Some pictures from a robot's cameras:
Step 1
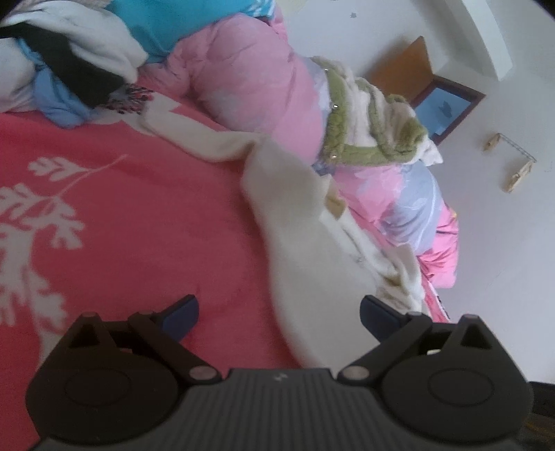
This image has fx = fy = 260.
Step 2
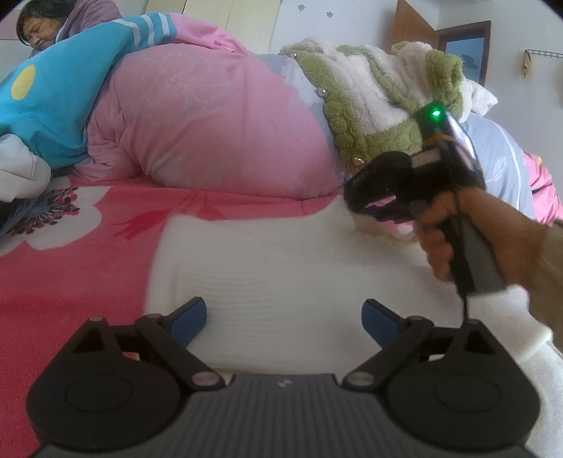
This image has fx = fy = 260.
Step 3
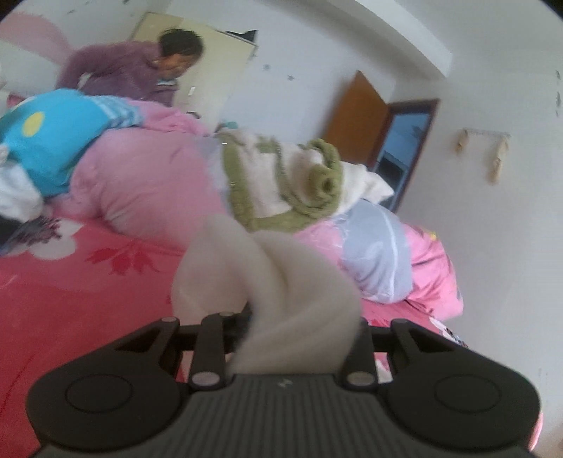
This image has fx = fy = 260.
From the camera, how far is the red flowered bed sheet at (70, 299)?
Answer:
Somewhere near 26.6 cm.
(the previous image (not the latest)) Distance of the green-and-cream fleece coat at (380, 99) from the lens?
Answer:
Estimated at 35.3 cm.
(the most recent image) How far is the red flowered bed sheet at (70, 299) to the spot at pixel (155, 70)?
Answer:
Around 94.0 cm, point to point.
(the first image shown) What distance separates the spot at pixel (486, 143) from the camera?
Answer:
150.1 cm or so.
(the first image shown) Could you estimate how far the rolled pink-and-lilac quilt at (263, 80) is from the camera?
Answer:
Looks like 42.3 cm.
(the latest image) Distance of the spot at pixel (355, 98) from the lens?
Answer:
Roughly 222.6 cm.
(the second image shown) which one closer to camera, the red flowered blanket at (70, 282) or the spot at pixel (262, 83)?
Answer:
The red flowered blanket at (70, 282) is closer.
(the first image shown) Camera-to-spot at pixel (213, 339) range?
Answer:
The spot at pixel (213, 339) sits about 15.2 cm away.
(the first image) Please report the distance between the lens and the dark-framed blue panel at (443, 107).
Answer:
It's roughly 202.0 cm from the lens.
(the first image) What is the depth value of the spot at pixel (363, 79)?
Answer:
Depth: 57.6 cm.
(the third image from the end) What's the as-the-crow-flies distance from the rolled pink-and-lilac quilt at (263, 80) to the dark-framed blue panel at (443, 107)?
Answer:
Around 257.2 cm, point to point.
